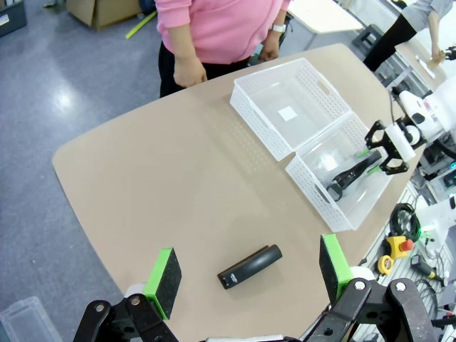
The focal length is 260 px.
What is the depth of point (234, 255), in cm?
47.9
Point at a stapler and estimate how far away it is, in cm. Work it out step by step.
Position in the image: (249, 266)
Edges: (245, 258), (255, 274)
Apparent span = sqrt((255 - 245)**2 + (274 - 258)**2) = 19 px
True span ~ 3.4 cm
Distance = focal length * true span / apparent span = 260 * 3.4 / 19 = 46.5 cm
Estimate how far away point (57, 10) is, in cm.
178.0
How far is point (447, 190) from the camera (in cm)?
206.5
